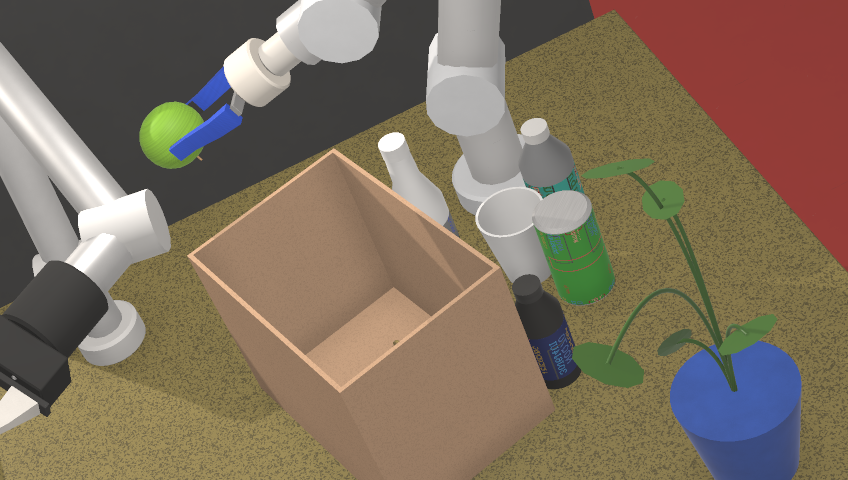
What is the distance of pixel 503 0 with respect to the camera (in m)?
2.385

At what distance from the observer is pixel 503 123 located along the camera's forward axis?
1.990 meters

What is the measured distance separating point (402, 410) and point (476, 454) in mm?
132

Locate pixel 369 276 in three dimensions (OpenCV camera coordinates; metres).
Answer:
(-0.063, 0.042, 1.981)

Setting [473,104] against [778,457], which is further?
[473,104]

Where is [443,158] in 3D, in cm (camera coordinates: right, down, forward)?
(2.4, -10.2, 215.5)

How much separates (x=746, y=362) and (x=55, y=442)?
0.833 m

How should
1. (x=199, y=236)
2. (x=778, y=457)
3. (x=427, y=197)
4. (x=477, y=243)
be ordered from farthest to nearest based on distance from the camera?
(x=199, y=236), (x=477, y=243), (x=427, y=197), (x=778, y=457)

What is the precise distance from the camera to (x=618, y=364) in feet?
4.339

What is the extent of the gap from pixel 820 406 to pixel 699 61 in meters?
1.631

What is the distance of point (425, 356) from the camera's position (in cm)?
165.6

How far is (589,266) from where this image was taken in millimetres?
1860

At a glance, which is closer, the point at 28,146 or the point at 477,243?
the point at 28,146

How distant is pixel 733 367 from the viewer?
5.349 feet

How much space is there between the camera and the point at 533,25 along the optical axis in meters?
2.428

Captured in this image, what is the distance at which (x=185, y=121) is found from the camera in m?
2.016

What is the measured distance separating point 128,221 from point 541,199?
50.8 centimetres
